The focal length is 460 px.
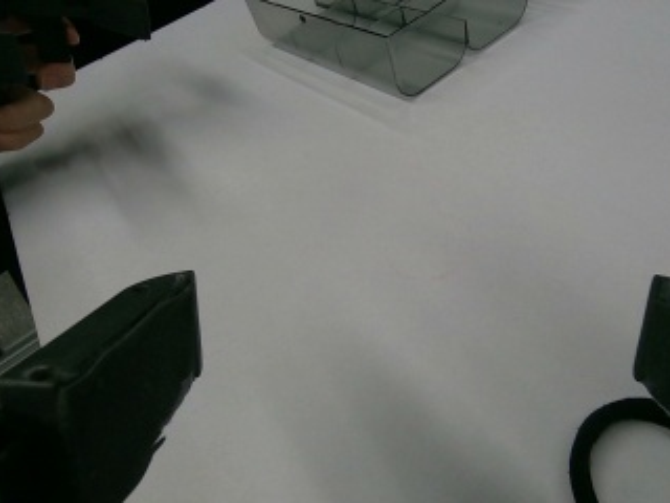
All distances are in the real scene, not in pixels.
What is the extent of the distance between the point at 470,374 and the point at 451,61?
21.0 centimetres

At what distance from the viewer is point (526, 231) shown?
7.50 inches

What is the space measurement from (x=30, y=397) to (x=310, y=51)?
0.339 m

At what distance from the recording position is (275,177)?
0.276m

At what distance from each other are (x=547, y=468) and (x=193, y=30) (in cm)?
52.1

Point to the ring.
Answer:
(627, 449)

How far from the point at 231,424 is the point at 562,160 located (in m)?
0.188

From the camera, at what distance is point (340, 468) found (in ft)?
0.506

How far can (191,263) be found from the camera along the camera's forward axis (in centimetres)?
24.9

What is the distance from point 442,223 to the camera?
0.686 ft

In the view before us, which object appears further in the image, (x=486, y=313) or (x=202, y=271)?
(x=202, y=271)

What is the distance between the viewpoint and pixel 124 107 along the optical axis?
0.418 m

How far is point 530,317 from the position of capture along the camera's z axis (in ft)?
0.542

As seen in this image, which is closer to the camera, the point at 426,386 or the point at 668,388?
the point at 668,388

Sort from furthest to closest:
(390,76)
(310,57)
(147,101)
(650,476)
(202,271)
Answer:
(147,101)
(310,57)
(390,76)
(202,271)
(650,476)

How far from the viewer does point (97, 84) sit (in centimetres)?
48.2

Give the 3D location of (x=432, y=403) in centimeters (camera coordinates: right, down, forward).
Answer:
(3.4, 5.3, 15.7)

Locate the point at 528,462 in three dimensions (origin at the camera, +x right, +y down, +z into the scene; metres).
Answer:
(0.060, 0.065, 0.135)
